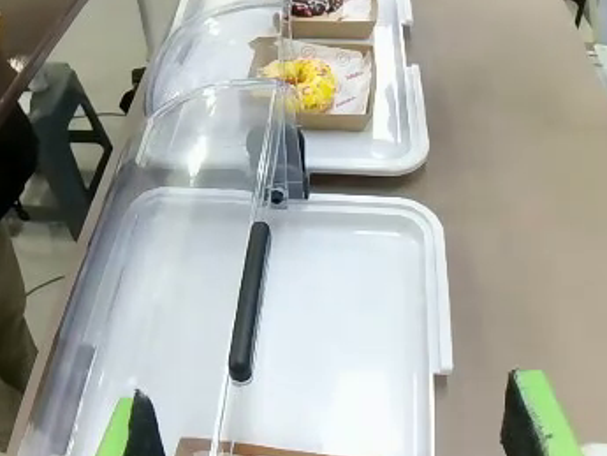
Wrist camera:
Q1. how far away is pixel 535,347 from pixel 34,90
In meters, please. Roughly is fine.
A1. 1.39 meters

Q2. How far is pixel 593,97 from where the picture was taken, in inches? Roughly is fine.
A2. 29 inches

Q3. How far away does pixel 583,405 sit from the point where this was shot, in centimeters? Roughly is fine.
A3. 49 centimeters

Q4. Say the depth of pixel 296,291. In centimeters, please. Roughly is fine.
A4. 56 centimeters

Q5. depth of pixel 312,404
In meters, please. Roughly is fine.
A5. 0.49 meters

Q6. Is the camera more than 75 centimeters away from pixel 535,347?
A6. nope

